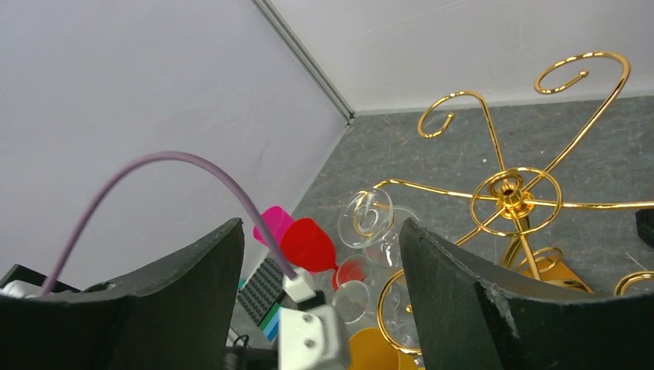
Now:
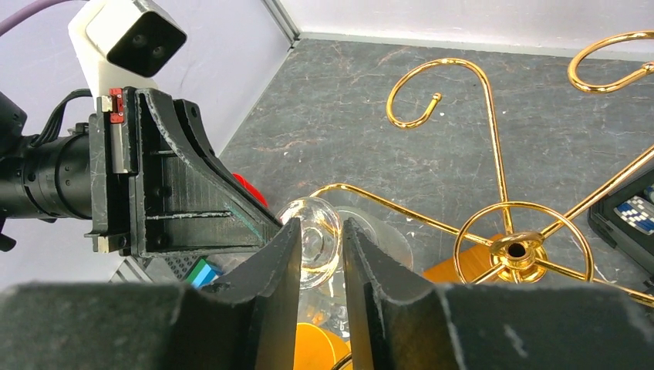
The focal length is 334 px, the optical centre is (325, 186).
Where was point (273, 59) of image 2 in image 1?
[333, 135]
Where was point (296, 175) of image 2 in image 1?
hidden
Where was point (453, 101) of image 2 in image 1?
[494, 148]
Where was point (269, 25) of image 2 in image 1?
[329, 108]
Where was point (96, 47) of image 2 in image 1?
moved
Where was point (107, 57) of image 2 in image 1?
moved
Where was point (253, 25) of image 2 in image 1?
[316, 110]
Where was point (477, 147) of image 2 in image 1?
hidden
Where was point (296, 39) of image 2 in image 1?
[352, 117]
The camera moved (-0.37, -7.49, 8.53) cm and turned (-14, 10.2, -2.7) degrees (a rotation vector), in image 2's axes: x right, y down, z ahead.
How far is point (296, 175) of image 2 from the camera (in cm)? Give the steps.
In image 1: hidden, so can't triangulate
Estimated depth ~ 67.7 cm
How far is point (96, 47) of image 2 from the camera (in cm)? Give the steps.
In image 1: it moved, so can't triangulate
Estimated depth ~ 19.3 cm
